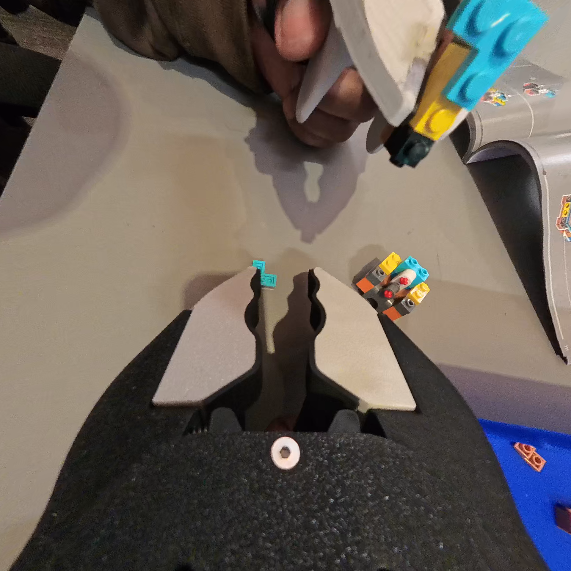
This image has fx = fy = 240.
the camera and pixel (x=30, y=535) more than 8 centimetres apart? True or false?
true

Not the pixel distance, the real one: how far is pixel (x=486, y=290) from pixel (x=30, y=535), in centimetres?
29.2 centimetres

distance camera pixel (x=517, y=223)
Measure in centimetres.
19.5 centimetres

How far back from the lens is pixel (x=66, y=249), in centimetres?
14.5 centimetres

